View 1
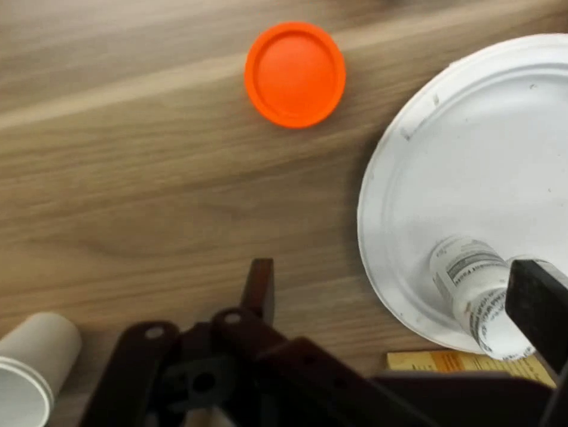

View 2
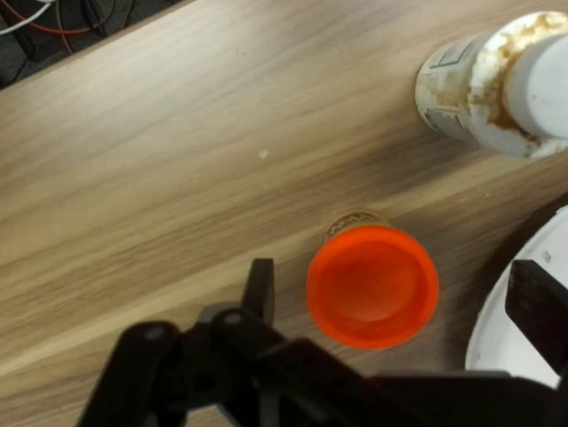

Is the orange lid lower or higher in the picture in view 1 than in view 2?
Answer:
Higher.
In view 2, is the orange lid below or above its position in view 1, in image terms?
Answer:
Below.
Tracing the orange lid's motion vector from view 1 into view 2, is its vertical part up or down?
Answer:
Down.
